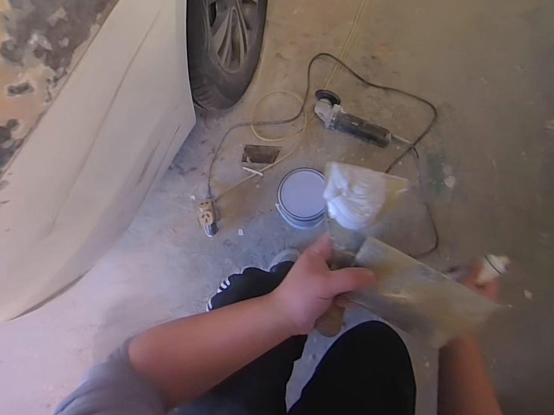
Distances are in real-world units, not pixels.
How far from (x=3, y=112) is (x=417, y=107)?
105.6cm

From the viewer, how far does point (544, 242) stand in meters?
0.84

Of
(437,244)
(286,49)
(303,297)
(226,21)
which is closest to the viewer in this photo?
(303,297)

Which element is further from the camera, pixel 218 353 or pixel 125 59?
pixel 125 59

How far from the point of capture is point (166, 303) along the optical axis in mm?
985

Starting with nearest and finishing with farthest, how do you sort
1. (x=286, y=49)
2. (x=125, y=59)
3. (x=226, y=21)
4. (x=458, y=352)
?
(x=125, y=59) < (x=458, y=352) < (x=226, y=21) < (x=286, y=49)

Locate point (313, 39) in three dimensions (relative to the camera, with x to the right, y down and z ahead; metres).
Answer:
(0.141, -0.647, 1.139)

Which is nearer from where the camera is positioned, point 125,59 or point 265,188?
point 125,59

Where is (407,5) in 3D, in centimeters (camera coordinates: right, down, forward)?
(52.6, -81.3, 119.2)

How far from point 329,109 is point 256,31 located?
39.3 centimetres

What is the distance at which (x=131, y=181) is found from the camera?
585mm

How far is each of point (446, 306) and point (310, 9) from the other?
1.23m

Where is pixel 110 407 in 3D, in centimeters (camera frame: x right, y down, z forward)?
(-17.9, 21.5, 31.8)

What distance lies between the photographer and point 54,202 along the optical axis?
452mm

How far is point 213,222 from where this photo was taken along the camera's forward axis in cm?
94.3

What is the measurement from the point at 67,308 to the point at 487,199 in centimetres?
145.1

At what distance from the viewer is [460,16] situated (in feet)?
3.59

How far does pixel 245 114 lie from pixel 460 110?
74.9 centimetres

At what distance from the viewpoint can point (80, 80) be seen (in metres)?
0.41

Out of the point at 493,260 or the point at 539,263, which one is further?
the point at 539,263

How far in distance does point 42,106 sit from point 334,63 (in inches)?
38.59

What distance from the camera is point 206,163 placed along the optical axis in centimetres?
105.4

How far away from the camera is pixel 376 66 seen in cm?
105.9
